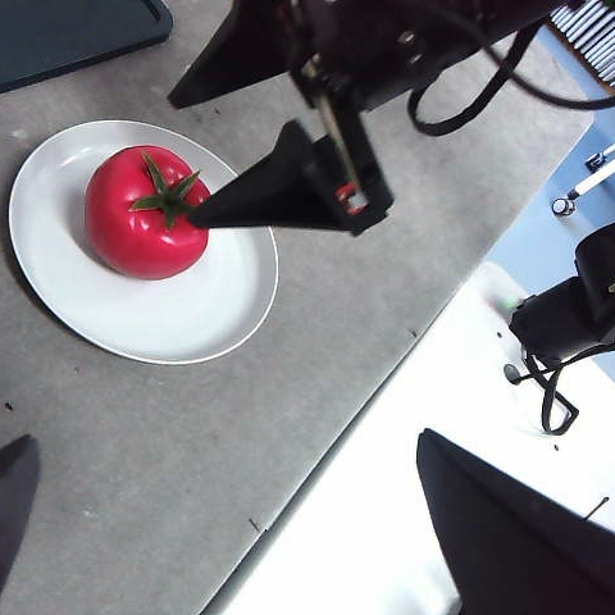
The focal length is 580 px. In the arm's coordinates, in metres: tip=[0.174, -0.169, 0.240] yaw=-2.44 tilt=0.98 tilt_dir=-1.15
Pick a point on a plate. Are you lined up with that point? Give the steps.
Plate: at (192, 317)
Where the gripper would land if lowered straight down: (68, 583)
Gap right in the picture ≈ 0.057 m
Gap up in the picture ≈ 0.165 m
Picture right, in the arm's axes = (cos(yaw), sin(yaw)) = (cos(-2.44), sin(-2.44)) = (-0.764, -0.645)
Picture up, in the arm's axes = (-sin(yaw), cos(yaw)) = (0.645, -0.764)
Move = gap right × picture right + gap up × picture up = 0.057 × (-0.764, -0.645) + 0.165 × (0.645, -0.764) = (0.063, -0.163) m
Goal = tip + move = (0.174, -0.169) + (0.063, -0.163) = (0.237, -0.332) m
Distance to move = √(0.063² + (-0.163)²) = 0.175 m
Lined up (within 0.02 m)? 0.175 ≥ 0.02, so no
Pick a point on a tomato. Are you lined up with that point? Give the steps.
Tomato: at (141, 191)
Where the gripper would land if lowered straight down: (68, 583)
Gap right in the picture ≈ 0.002 m
Gap up in the picture ≈ 0.207 m
Picture right, in the arm's axes = (cos(yaw), sin(yaw)) = (cos(-2.44), sin(-2.44)) = (-0.764, -0.645)
Picture up, in the arm's axes = (-sin(yaw), cos(yaw)) = (0.645, -0.764)
Move = gap right × picture right + gap up × picture up = 0.002 × (-0.764, -0.645) + 0.207 × (0.645, -0.764) = (0.132, -0.159) m
Goal = tip + move = (0.174, -0.169) + (0.132, -0.159) = (0.306, -0.328) m
Distance to move = √(0.132² + (-0.159)²) = 0.207 m
Lined up (within 0.02 m)? 0.207 ≥ 0.02, so no
